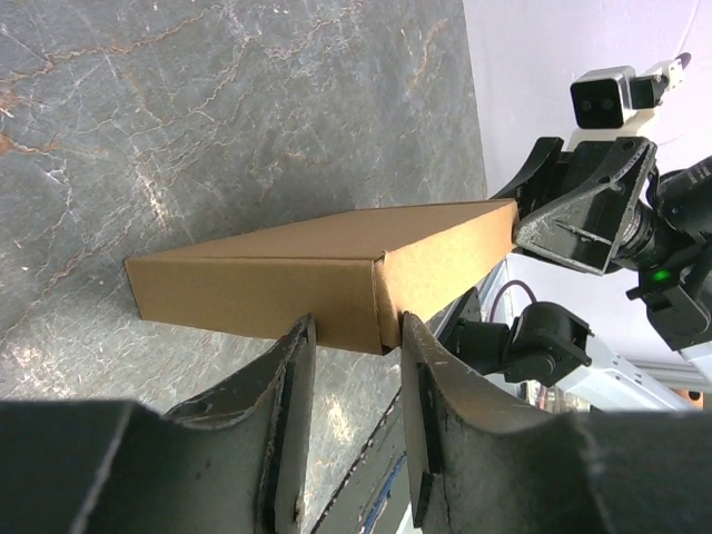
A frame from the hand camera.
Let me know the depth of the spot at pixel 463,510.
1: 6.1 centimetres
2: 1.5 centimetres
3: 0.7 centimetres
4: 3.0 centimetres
1
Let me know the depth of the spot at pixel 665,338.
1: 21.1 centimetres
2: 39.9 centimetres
2
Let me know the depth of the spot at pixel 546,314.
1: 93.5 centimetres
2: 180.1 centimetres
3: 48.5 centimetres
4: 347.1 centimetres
3
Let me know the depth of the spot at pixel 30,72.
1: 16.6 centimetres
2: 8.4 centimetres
1
